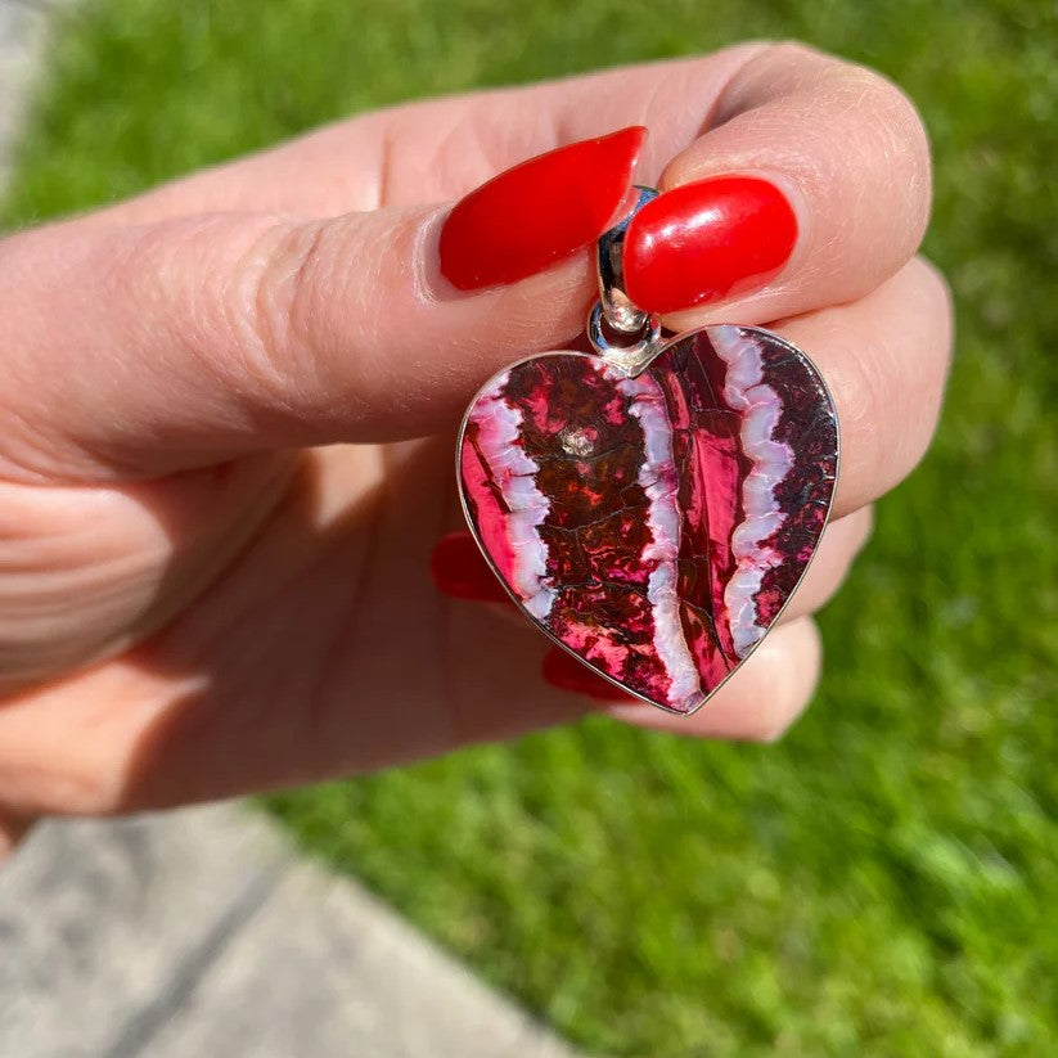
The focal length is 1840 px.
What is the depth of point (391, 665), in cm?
19.7
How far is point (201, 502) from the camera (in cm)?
17.8
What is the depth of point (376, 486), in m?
0.20
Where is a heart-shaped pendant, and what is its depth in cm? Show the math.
Location: (653, 493)
Edge pixels: (642, 188), (665, 708)
Span in the image = sqrt((665 - 642)**2 + (708 - 188)**2) = 521 px
Physical span ~ 4.1 cm
Depth = focal length * physical span / span in the image = 1840 * 4.1 / 521 = 14.5 cm
